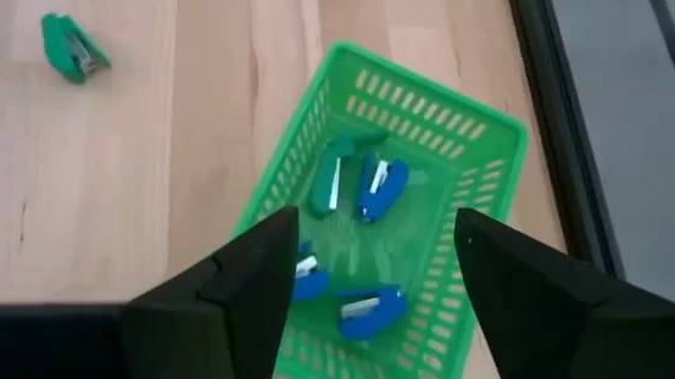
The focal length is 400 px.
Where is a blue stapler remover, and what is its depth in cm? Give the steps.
Pixel: (368, 316)
Edges: (342, 316), (407, 308)
Span in the image = √((407 − 342)² + (316 − 308)²) = 65 px
Physical span ≈ 3.4 cm
Depth = focal length × physical span ÷ span in the image = 400 × 3.4 ÷ 65 = 20.9 cm
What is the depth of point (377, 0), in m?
0.28
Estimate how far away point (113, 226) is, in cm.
21.6
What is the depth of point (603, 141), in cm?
106.2
